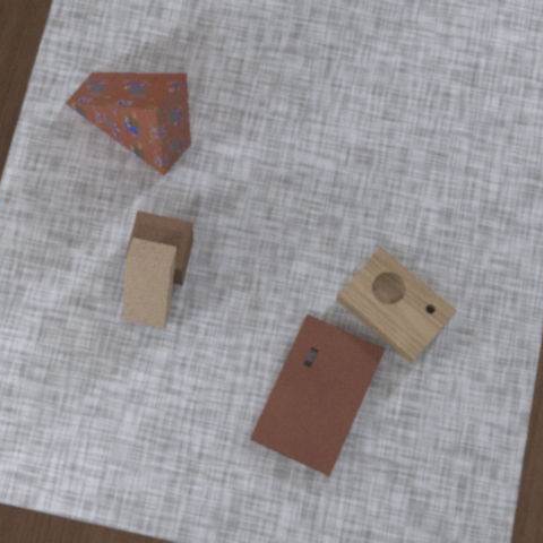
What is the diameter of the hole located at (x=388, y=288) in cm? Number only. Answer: 3
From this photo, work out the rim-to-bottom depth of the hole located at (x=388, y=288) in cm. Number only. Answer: 1
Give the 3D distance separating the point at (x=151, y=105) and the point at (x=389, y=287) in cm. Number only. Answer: 29
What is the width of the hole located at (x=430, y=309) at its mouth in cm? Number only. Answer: 1
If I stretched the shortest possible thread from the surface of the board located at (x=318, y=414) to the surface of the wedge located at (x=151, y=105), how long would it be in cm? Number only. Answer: 20
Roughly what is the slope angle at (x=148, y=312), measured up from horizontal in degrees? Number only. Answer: 66
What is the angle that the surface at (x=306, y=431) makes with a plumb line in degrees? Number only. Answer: 90
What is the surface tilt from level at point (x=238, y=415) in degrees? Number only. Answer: 0
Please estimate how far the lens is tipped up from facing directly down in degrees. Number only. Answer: 15
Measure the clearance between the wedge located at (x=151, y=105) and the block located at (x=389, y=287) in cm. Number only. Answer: 21
